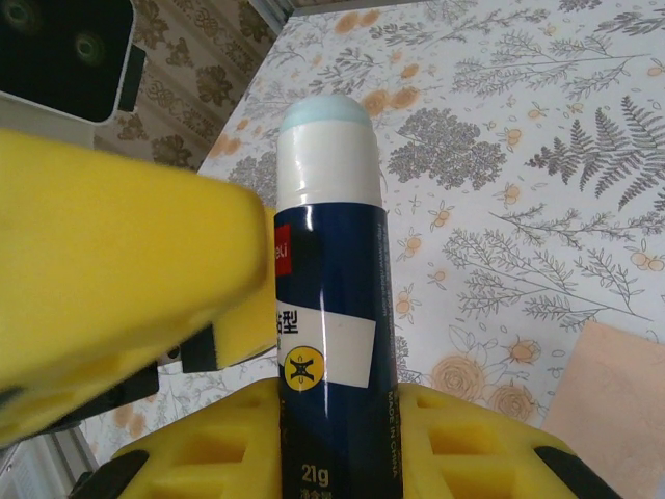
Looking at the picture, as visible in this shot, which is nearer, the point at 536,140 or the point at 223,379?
the point at 536,140

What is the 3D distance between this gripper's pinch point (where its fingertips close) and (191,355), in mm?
66

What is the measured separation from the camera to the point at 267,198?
523 mm

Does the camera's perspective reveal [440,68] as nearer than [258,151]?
Yes

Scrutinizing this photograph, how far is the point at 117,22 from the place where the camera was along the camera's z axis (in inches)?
4.96

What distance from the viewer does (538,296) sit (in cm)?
30.2

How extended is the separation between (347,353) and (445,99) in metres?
0.410

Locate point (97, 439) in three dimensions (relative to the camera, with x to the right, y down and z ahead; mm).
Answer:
(-312, 248, 525)

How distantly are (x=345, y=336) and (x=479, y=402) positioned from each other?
26.4 cm

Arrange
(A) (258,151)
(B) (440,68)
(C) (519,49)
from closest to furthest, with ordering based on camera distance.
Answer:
(C) (519,49)
(B) (440,68)
(A) (258,151)

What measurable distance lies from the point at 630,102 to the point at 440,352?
0.251 metres

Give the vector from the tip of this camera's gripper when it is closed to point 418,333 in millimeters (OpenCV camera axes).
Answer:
(69, 35, 249)

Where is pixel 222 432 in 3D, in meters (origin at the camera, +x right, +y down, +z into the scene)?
(-0.020, 0.032, 0.071)

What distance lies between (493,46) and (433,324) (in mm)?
297

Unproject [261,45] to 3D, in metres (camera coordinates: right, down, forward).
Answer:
(-0.136, -0.375, 0.742)

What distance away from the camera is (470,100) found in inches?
16.05

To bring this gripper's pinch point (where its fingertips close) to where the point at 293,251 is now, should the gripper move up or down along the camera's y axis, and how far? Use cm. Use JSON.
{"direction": "up", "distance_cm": 3.5}

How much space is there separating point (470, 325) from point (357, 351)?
0.271m

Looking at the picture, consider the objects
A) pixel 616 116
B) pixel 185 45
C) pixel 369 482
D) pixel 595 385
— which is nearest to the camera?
pixel 369 482

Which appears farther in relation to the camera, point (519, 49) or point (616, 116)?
point (519, 49)

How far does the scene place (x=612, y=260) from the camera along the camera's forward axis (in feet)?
0.934

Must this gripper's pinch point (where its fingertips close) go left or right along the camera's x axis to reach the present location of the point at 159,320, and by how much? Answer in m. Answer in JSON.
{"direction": "left", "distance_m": 0.024}

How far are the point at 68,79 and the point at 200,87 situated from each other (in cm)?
62.9

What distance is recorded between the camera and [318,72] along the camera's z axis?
0.571 m

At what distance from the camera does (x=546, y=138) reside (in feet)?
1.139

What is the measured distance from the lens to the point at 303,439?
0.239 ft

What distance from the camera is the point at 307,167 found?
0.081 metres
